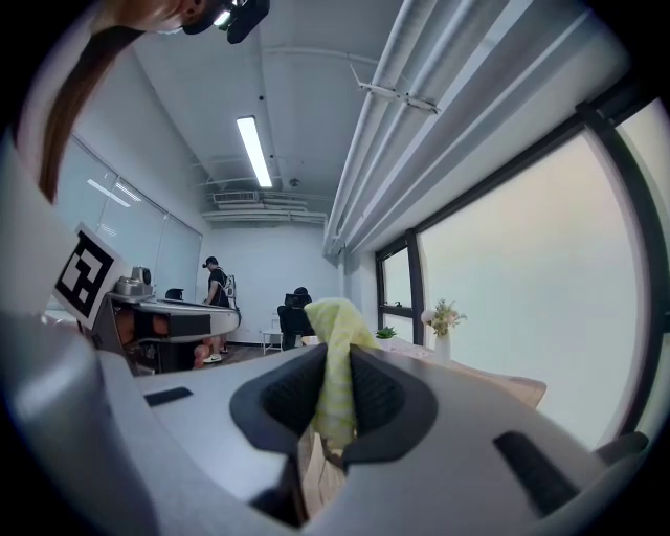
- camera-to-spot at pixel (431, 245) distance: 1.41m
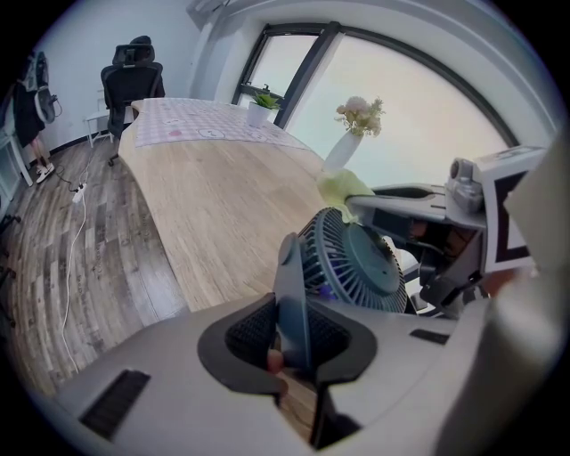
- camera-to-spot at pixel (297, 160) distance: 0.44m
